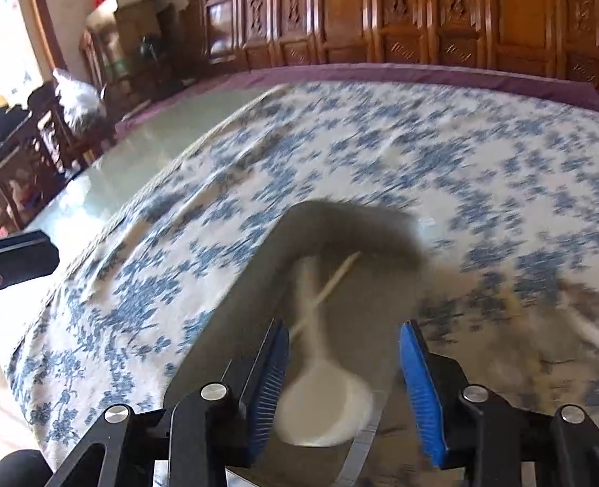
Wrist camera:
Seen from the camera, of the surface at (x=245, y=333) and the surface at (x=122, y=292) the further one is the surface at (x=122, y=292).
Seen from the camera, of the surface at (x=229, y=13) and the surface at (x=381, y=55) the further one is the surface at (x=229, y=13).
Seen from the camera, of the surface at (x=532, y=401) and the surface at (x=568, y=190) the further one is the surface at (x=568, y=190).
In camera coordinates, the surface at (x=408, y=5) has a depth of 979 mm.
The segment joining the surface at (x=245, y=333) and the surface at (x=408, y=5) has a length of 1292 mm.
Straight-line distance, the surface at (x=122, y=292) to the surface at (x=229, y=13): 1635 mm.
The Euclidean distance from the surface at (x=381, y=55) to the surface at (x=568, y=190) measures 1100 mm.
